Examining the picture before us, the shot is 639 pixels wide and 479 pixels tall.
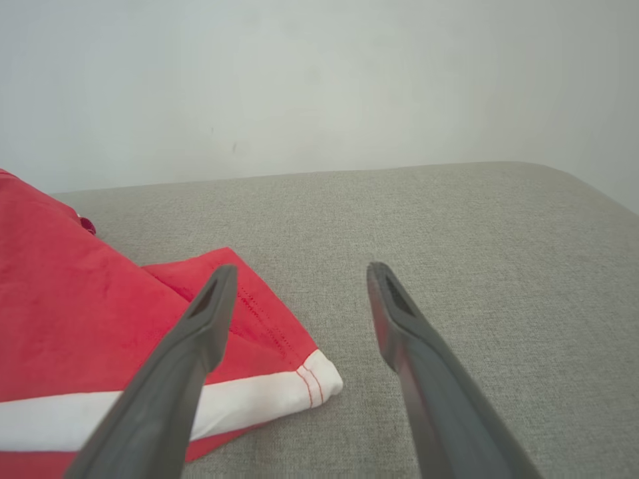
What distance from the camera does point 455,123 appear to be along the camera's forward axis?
0.566m

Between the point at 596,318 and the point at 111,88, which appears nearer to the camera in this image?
the point at 596,318

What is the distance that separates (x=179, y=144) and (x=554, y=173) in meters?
0.578

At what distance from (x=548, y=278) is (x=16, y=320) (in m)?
0.341

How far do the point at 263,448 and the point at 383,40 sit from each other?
553 millimetres

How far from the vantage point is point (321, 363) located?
0.544ft

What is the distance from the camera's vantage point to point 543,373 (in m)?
0.168

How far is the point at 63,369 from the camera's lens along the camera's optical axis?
0.527 feet

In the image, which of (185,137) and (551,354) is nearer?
(551,354)

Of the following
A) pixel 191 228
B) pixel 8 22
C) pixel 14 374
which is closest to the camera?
pixel 14 374

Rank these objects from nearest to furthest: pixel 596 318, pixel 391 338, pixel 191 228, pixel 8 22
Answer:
pixel 391 338, pixel 596 318, pixel 191 228, pixel 8 22

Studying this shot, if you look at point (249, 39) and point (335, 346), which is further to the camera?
point (249, 39)

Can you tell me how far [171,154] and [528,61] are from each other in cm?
60.9

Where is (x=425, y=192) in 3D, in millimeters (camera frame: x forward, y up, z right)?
(355, 50, 114)

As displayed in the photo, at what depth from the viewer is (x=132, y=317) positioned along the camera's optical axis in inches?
7.43

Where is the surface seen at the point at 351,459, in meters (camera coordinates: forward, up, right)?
(0.140, -0.101, 0.015)

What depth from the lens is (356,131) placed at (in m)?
0.573

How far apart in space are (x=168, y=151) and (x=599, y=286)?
24.53 inches

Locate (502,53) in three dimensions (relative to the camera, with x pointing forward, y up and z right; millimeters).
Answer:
(514, 285, 281)

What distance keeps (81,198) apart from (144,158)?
218 mm

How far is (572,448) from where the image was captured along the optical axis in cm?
13.8

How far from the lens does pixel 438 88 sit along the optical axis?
21.25 inches

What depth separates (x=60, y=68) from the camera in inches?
20.48
